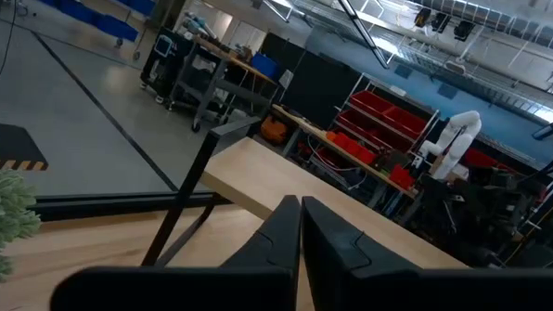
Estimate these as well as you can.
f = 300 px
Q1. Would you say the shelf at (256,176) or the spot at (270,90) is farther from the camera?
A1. The spot at (270,90), by depth.

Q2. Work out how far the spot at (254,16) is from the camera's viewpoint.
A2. The depth is 14.5 feet.

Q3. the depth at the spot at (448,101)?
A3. The camera is 12.2 feet from the spot at (448,101).

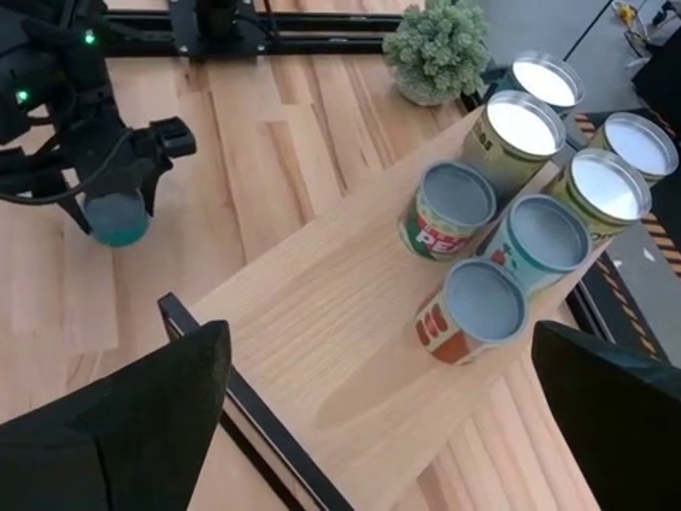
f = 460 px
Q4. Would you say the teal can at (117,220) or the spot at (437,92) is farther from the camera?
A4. The spot at (437,92), by depth.

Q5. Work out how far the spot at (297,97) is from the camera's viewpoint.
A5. The depth is 2.2 feet.

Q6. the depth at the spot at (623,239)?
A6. The camera is 6.0 feet from the spot at (623,239).

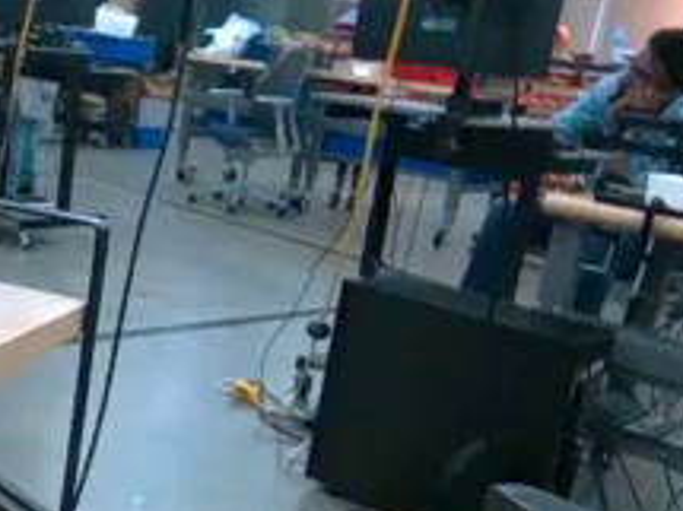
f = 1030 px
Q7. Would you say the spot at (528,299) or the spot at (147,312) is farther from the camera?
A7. The spot at (147,312), by depth.

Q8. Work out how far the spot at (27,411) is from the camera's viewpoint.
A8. The depth is 9.2 feet.

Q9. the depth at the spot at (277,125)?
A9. The camera is 18.3 feet from the spot at (277,125).

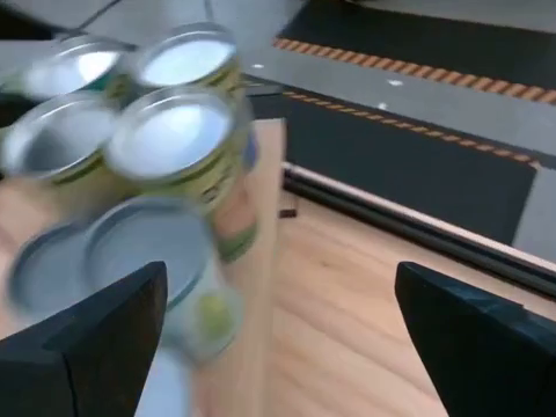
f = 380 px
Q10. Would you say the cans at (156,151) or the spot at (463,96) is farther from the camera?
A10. The spot at (463,96), by depth.

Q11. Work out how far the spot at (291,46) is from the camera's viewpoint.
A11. The depth is 6.8 feet.

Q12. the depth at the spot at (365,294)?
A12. The camera is 1.3 feet from the spot at (365,294).

